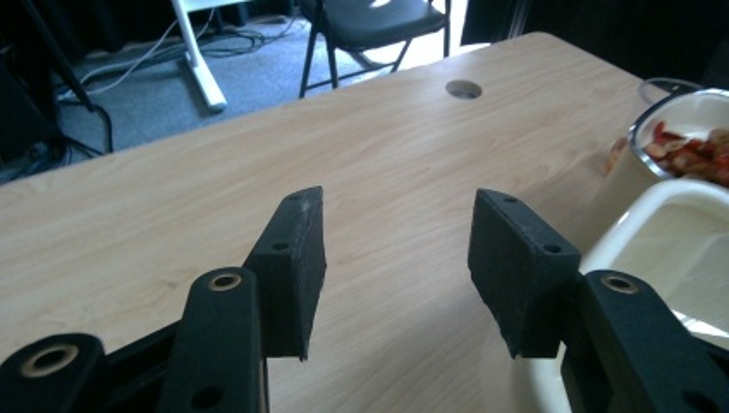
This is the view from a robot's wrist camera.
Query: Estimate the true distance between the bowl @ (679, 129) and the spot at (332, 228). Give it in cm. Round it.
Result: Somewhere around 29 cm.
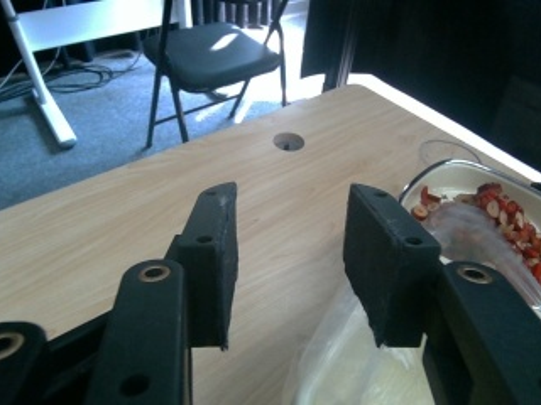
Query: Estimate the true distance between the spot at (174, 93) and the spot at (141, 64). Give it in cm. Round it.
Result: Somewhere around 111 cm.
